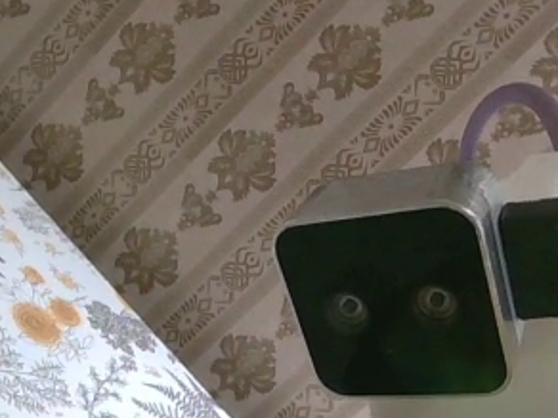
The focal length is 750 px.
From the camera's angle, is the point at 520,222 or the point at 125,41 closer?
the point at 520,222

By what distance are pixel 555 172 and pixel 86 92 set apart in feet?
2.122

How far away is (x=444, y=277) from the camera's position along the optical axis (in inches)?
5.49

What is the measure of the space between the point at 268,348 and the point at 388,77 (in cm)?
27.7

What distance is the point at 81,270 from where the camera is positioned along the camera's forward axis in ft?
2.170

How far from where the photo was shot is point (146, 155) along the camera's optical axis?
0.728 m

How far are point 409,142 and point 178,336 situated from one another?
0.292m

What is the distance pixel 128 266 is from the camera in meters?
0.740

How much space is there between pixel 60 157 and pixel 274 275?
246 mm

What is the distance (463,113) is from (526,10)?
10.1 centimetres

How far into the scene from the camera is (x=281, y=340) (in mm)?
709

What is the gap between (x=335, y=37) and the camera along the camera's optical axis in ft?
2.230

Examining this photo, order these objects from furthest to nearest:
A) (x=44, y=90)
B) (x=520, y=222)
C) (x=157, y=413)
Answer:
(x=44, y=90), (x=157, y=413), (x=520, y=222)

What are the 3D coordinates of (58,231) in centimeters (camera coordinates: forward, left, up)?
(68.1, 20.0, -2.2)

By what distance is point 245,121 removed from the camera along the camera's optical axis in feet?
2.308

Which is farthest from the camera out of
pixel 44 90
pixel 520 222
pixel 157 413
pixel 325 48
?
pixel 44 90

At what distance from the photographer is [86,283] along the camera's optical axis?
650 millimetres

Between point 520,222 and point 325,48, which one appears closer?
point 520,222

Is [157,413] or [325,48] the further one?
[325,48]

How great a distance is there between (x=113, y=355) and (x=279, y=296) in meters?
0.177

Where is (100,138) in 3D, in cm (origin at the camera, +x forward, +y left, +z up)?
(73.8, 17.4, 6.8)

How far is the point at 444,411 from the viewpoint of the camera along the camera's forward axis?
164mm

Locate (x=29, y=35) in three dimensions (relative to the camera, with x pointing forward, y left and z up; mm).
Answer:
(748, 245, 170)
